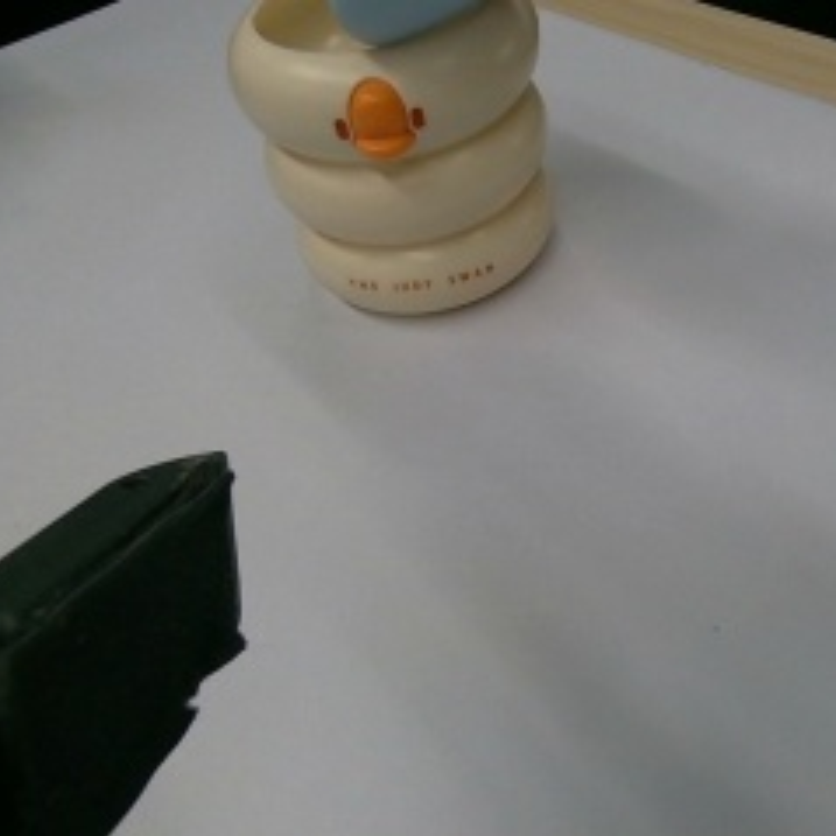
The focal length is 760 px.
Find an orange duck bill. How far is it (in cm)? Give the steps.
Position in the image: (379, 117)
Endpoints: (381, 78), (381, 155)
Size in the image = 155 - 78 = 77 px
Real size: about 2.1 cm
Depth = focal length * real size / size in the image = 760 * 2.1 / 77 = 20.7 cm
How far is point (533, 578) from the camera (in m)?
0.21
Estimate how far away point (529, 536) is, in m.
0.22
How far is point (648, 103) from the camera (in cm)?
37.3
